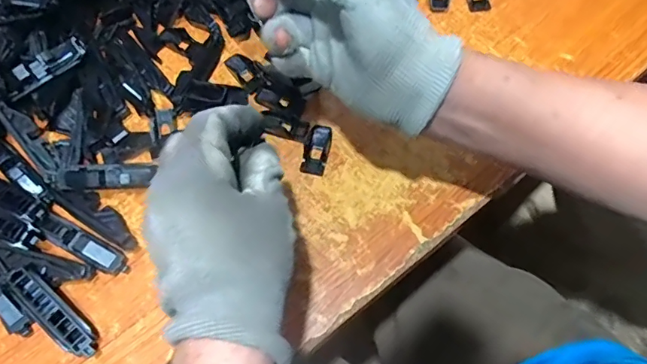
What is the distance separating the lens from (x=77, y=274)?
1.108 ft

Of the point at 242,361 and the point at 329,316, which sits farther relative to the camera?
the point at 329,316

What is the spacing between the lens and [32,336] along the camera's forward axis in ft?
1.087

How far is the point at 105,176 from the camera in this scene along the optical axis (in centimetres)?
35.9

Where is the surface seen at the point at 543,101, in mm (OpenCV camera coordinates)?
(122, -45, 266)

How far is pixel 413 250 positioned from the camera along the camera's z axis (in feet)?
1.133

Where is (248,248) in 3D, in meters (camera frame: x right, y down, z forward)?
(-0.037, 0.033, 0.235)

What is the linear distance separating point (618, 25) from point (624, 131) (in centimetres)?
21.4

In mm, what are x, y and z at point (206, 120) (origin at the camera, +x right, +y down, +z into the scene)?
(-65, -34, 266)

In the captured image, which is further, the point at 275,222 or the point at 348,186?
the point at 348,186

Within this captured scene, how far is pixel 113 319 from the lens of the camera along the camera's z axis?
0.335m

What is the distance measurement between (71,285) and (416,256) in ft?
0.819

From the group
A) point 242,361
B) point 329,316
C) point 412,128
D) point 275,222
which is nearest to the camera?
point 242,361

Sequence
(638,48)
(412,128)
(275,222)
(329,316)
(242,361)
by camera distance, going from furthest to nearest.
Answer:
(638,48), (329,316), (412,128), (275,222), (242,361)

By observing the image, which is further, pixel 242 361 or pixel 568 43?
pixel 568 43

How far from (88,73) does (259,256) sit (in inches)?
10.63

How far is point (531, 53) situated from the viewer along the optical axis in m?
0.408

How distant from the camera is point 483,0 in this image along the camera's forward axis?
1.418ft

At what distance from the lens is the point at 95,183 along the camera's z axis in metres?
0.353

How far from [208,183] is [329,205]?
0.453 feet

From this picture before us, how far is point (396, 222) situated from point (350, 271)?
0.164 ft

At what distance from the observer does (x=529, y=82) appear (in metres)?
0.268

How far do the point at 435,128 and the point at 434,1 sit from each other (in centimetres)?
19.8
